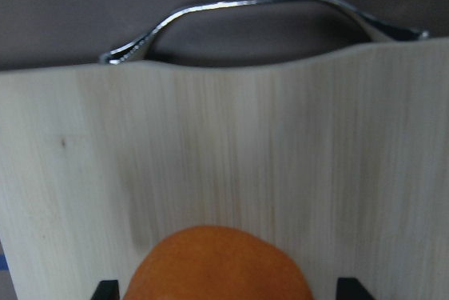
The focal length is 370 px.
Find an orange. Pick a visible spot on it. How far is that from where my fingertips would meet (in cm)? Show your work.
Where the fingertips would meet: pixel (224, 295), depth ≈ 16.0 cm
Orange: pixel (216, 297), depth ≈ 11.9 cm
Forward = object depth − fingertip depth = 11.9 − 16.0 = -4.1 cm
Right of the fingertips ≈ -0.6 cm
Down from the fingertips ≈ -1.4 cm
Distance = √(forward² + right² + down²) = √((-4.1)² + (-0.6)² + (-1.4)²) = 4.4 cm
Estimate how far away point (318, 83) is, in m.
0.136
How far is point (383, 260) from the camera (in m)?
0.153
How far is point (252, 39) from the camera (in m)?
0.140
